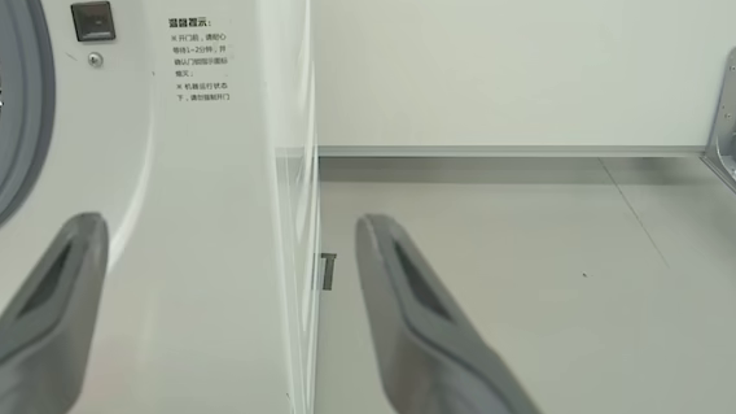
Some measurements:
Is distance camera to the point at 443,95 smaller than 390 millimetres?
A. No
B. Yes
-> A
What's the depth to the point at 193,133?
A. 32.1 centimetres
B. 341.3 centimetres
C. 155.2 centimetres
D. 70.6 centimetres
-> A
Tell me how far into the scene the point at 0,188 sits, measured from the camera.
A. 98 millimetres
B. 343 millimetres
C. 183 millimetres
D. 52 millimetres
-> B
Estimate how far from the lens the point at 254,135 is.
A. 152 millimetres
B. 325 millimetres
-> B
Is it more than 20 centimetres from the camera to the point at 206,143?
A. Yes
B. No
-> A
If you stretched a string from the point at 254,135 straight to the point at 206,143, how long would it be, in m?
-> 0.026 metres.
